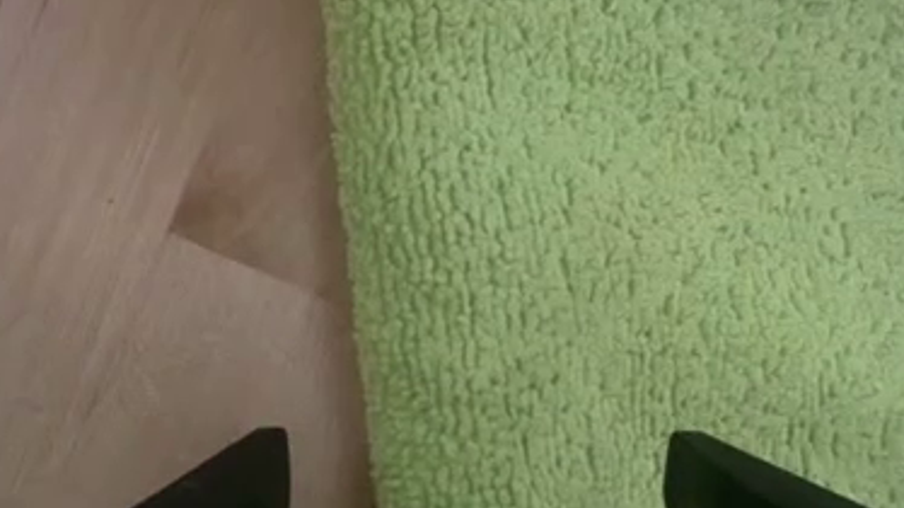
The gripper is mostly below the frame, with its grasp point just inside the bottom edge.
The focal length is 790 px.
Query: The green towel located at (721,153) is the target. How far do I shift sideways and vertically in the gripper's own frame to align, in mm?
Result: right 51, then up 38
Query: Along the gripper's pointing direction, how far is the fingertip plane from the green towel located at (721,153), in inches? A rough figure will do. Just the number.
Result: 2
